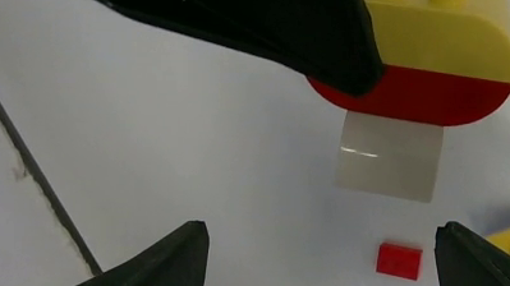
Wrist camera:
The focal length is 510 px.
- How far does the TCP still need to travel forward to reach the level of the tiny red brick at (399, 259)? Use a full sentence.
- Moving straight along its axis, the tool tip reaches the level of the tiny red brick at (399, 259) after 62mm.
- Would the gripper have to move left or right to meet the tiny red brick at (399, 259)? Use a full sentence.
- With the gripper as reference, the tiny red brick at (399, 259) sits to the right.
